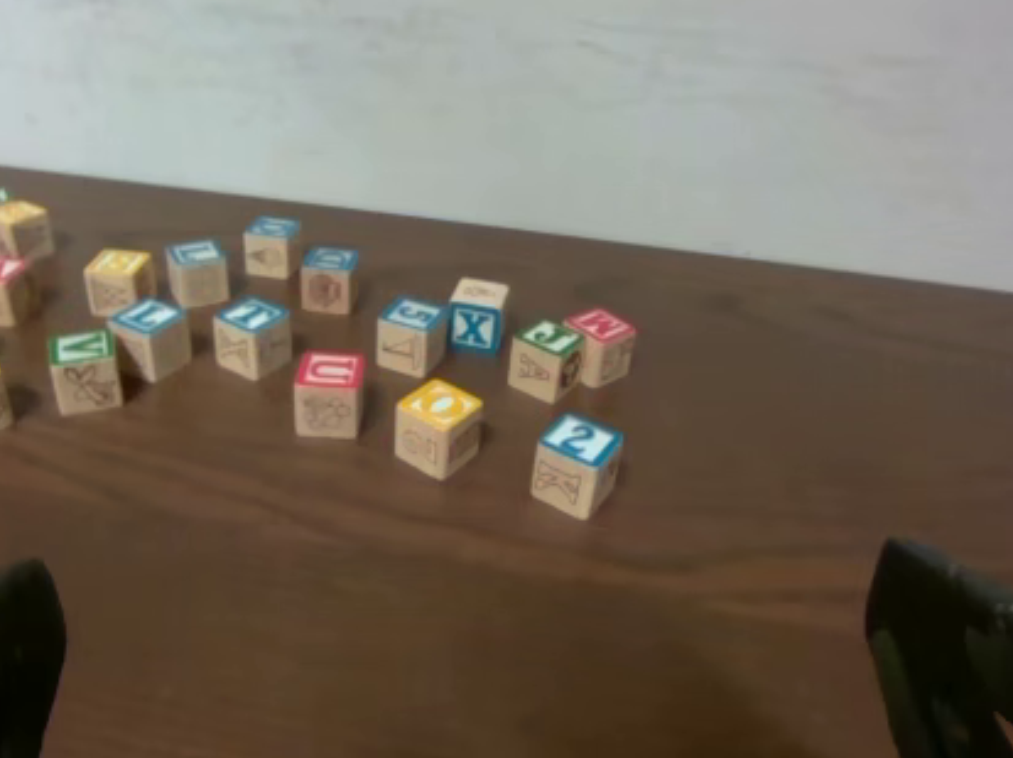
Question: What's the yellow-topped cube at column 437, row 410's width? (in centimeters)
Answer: To fit around the yellow-topped cube at column 437, row 410, the fingers should spread 3.8cm.

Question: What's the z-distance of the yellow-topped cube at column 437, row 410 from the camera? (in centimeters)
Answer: Relative to the camera, the yellow-topped cube at column 437, row 410 sits at a depth of 36.3cm.

